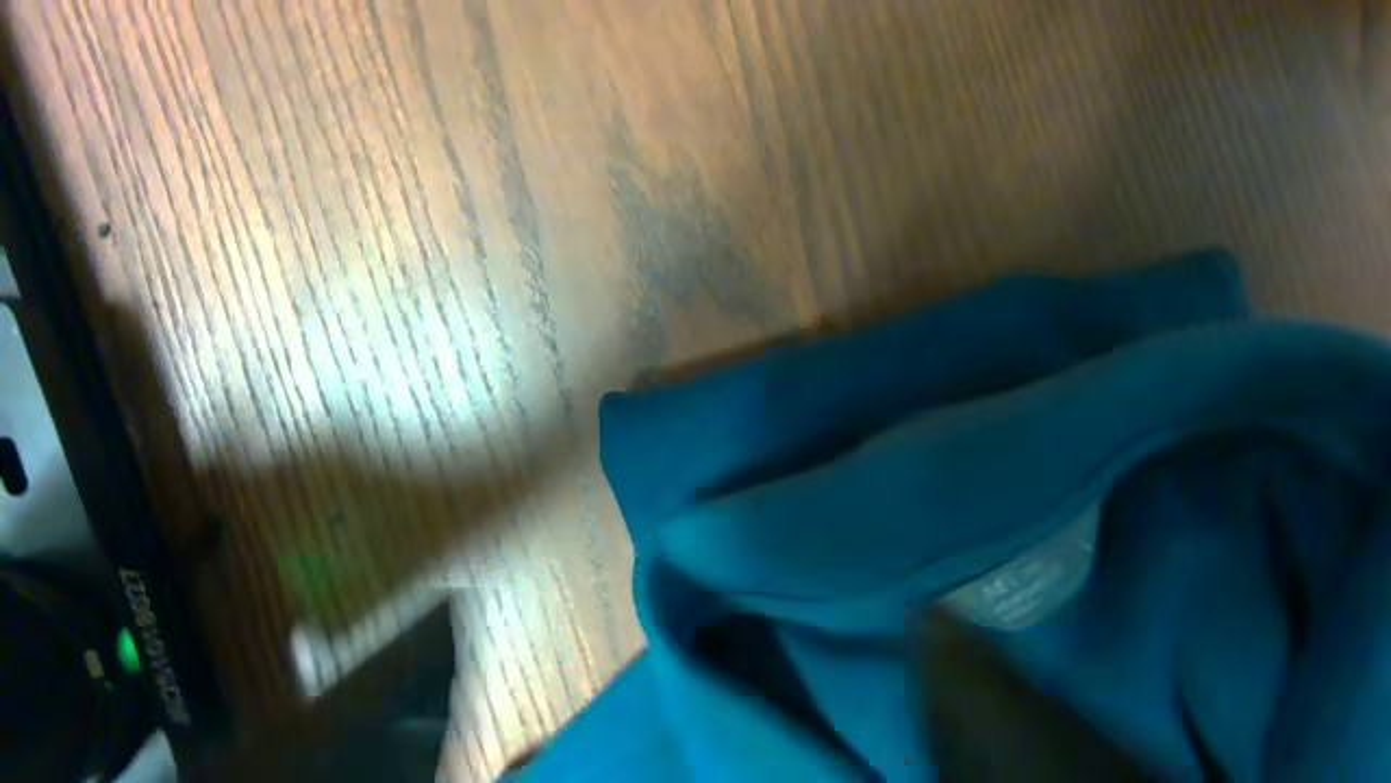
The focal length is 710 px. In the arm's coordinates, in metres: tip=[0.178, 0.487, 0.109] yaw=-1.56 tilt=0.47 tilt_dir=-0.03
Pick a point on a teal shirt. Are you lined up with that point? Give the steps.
Teal shirt: pixel (979, 479)
Spot straight below the gripper: (682, 520)
Offset right in the picture: about 0.068 m
Offset up in the picture: about 0.017 m
Picture right, in the arm's axes = (cos(yaw), sin(yaw)) = (cos(-1.56), sin(-1.56)) = (0.011, -1.000)
Picture up, in the arm's axes = (-sin(yaw), cos(yaw)) = (1.000, 0.011)
Move = offset right * picture right + offset up * picture up = 0.068 * (0.011, -1.000) + 0.017 * (1.000, 0.011) = (0.018, -0.068) m
Goal = tip + move = (0.178, 0.487) + (0.018, -0.068) = (0.196, 0.419) m
Distance to move = sqrt(0.018^2 + (-0.068)^2) = 0.070 m
Lined up (within 0.02 m)? 0.070 >= 0.02, so no
